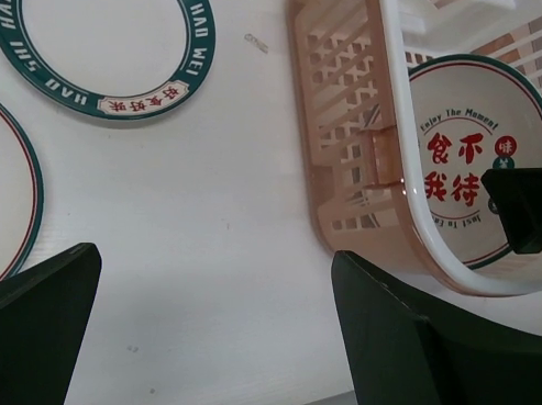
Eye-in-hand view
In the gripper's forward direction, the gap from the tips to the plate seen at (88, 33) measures 28 cm.
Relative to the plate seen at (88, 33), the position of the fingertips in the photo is lower.
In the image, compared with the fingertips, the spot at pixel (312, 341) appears lower.
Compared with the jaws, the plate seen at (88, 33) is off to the left.
